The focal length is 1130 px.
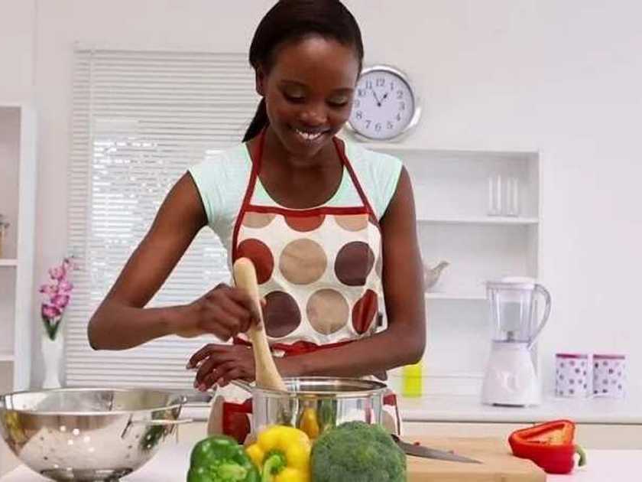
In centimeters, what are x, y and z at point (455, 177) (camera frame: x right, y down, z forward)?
(46, -22, 388)

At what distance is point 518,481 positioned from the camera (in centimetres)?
145

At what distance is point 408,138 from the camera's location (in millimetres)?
3841

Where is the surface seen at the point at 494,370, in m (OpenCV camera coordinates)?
(0.53, 0.40, 3.48)

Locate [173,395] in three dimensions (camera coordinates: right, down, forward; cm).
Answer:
(-19, 20, 142)

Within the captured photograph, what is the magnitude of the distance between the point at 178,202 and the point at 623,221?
255 cm

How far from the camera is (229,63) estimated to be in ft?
12.5

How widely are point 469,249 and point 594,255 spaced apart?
0.43 meters

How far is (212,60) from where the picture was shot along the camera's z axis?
3.81 m

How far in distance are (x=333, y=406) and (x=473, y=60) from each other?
275cm

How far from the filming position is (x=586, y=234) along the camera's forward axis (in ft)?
12.8

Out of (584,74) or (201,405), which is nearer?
(201,405)

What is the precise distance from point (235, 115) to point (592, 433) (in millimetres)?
1550

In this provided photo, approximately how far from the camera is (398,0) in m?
3.87

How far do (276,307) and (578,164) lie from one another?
243 cm

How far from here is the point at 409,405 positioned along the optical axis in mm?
3471

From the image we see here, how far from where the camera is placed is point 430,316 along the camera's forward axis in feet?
12.7

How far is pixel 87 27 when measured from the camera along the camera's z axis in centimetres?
382

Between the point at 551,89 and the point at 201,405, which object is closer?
the point at 201,405

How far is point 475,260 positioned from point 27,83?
5.40ft
